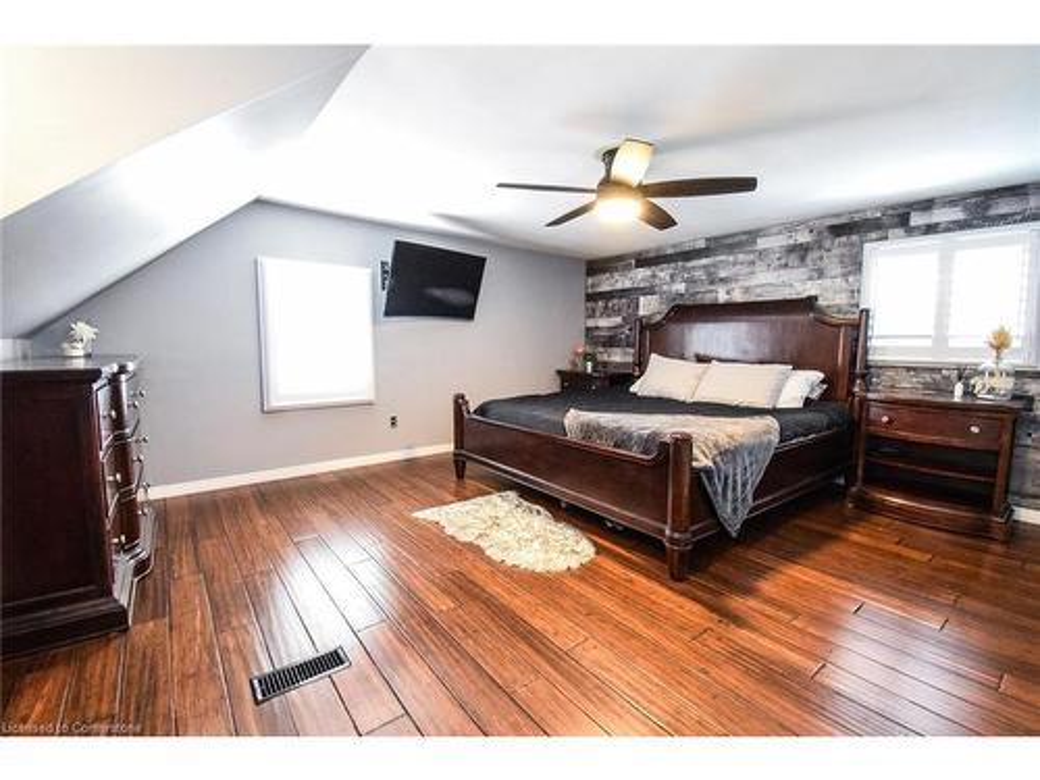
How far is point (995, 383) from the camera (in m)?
2.91
